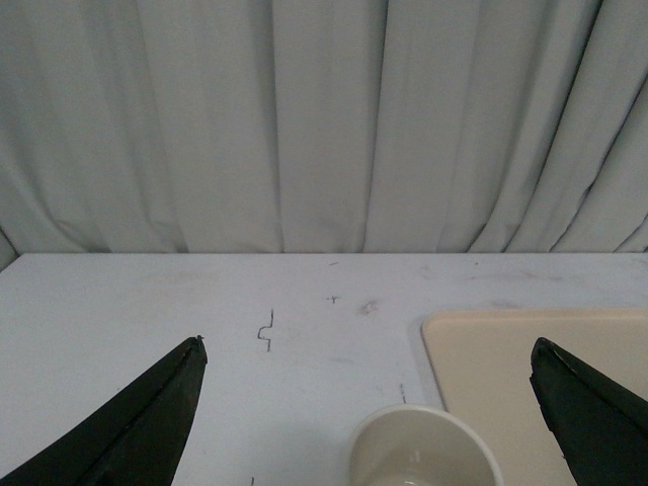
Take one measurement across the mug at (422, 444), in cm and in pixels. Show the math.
Actual span ≈ 8.7 cm
Endpoints: (351, 444), (485, 444)
Span in the image = 485 − 351 = 134 px
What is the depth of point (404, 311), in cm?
50.1
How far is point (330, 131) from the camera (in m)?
0.485
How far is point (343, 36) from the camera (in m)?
0.427
